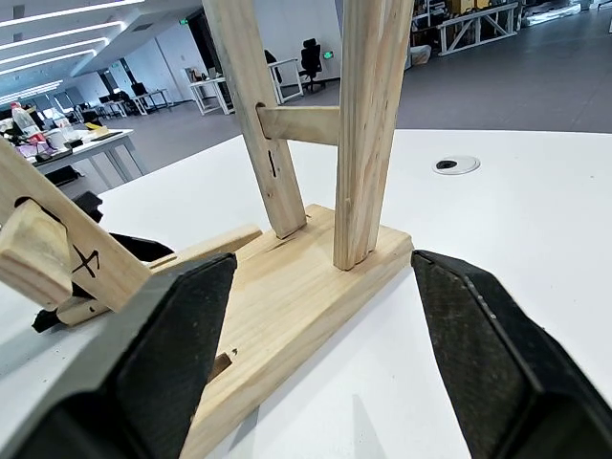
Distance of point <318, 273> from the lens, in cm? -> Point <318, 273> sits about 23.1 cm away.
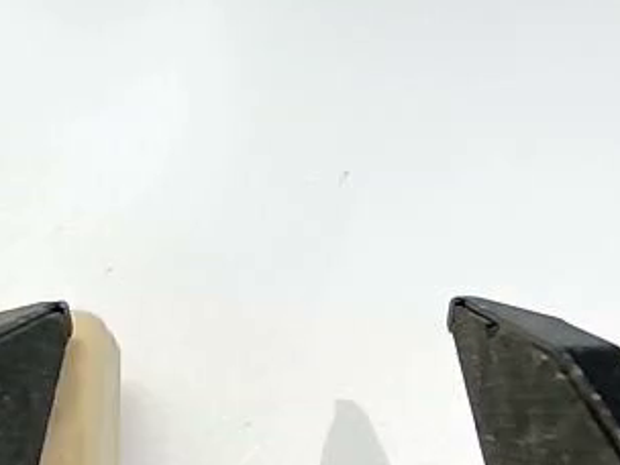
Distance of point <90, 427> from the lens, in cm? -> Point <90, 427> sits about 10.3 cm away.
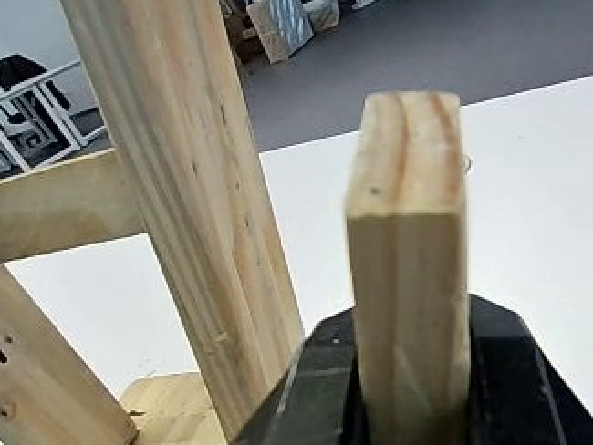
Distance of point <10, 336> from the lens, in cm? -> Point <10, 336> sits about 23.3 cm away.
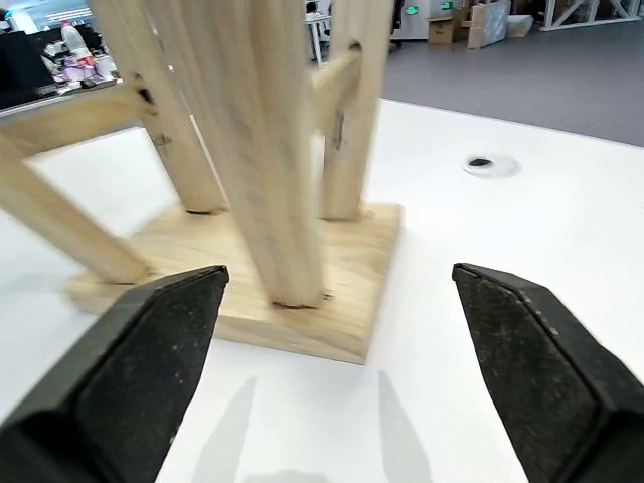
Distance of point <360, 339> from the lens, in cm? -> Point <360, 339> sits about 17.2 cm away.
